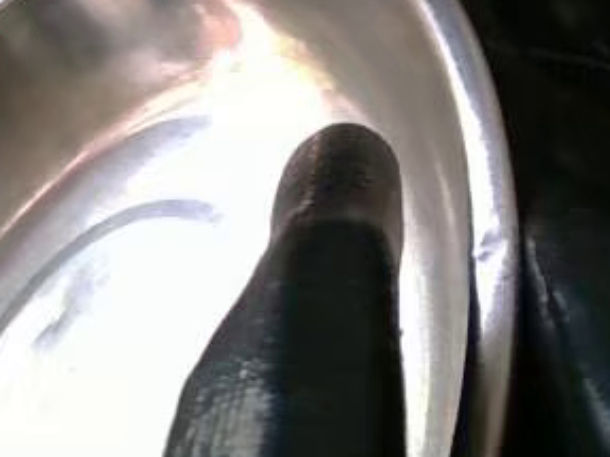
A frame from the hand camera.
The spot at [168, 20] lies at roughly 17.8 cm from the camera.
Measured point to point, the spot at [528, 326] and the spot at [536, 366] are 0.4 cm apart.
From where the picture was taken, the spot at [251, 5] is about 16.0 cm away.
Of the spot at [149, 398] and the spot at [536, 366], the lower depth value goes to the spot at [536, 366].
